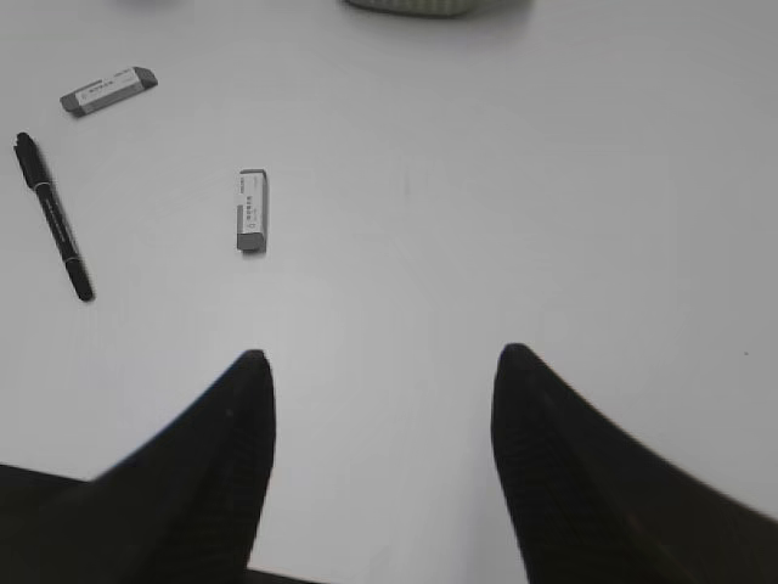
1. Suppose the image is cut down the middle and the two halves trade places. Would the pen at <33, 169> then sit in the right-hand half?
Yes.
2. If someone crossed the pen at <33, 169> over to the gripper's opposite side, would it move right or left as seen by the camera?
Right.
